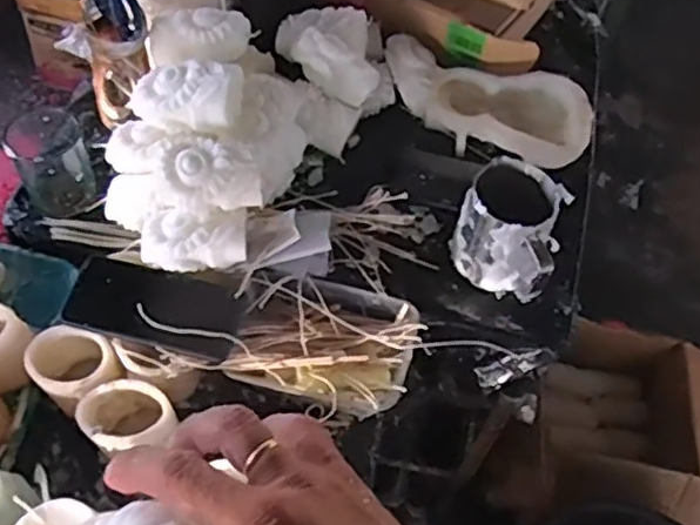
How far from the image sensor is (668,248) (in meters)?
1.628

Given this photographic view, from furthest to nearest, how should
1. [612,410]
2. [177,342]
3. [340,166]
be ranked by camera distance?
[612,410] > [340,166] > [177,342]

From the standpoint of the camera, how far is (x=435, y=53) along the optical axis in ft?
2.897

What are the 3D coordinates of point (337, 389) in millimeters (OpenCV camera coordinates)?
(-11, 114, 667)

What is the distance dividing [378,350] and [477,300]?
0.119m

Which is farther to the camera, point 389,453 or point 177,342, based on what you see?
point 389,453

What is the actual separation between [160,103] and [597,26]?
0.583 meters

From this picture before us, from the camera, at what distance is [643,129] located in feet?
5.908

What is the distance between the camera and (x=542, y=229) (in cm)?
68.7

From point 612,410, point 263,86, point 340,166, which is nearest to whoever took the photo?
point 263,86

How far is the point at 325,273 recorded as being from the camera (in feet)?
2.369

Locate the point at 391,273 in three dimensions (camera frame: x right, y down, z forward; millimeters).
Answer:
(42, 11, 748)

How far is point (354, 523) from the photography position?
29.4 centimetres

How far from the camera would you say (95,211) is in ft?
2.460

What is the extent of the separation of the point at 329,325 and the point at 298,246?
8.1cm

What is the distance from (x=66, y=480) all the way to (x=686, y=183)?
5.039 feet

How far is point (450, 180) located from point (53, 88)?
51.52 inches

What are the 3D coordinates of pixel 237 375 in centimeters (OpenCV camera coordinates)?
(-10.0, 10.1, 66.8)

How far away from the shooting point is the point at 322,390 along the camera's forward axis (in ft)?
2.146

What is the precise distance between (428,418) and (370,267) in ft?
1.556

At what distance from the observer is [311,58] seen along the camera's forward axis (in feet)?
2.537

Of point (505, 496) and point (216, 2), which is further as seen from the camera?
point (505, 496)
